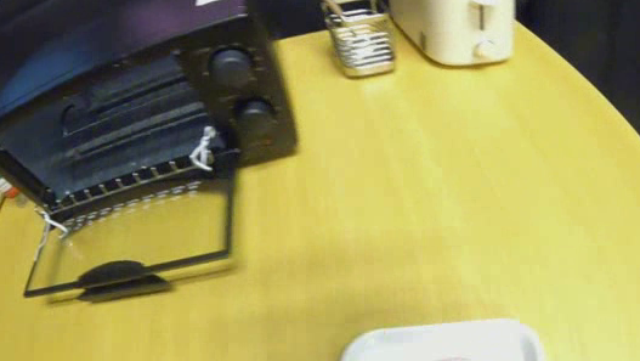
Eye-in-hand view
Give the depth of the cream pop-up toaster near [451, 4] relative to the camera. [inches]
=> Close to 16.8 in.
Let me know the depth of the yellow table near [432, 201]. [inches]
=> That's 14.7 in.
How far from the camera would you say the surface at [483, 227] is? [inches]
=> 13.5 in from the camera.
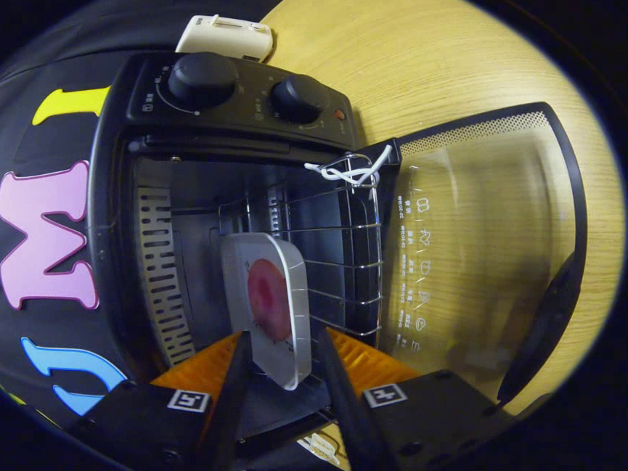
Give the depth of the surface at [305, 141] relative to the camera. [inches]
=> Close to 5.0 in.
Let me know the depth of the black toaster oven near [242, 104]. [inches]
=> That's 3.9 in.
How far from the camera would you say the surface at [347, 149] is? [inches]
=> 5.9 in from the camera.
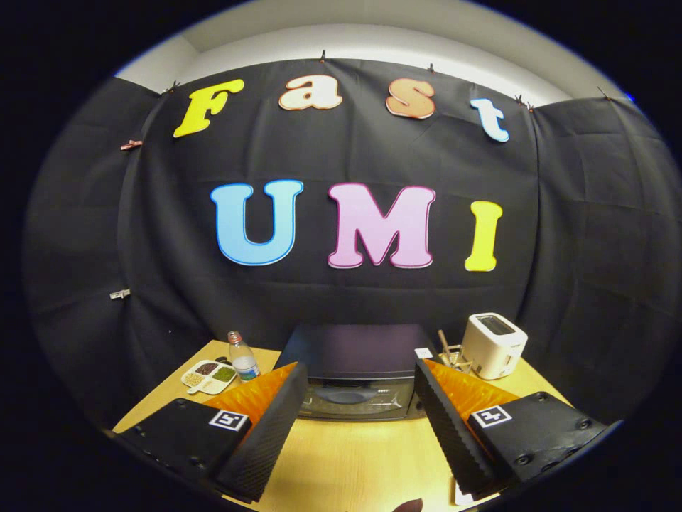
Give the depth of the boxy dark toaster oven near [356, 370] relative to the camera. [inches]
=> Close to 15.0 in.
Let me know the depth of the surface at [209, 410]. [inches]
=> That's 2.5 in.
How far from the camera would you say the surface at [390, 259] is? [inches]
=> 30.9 in from the camera.
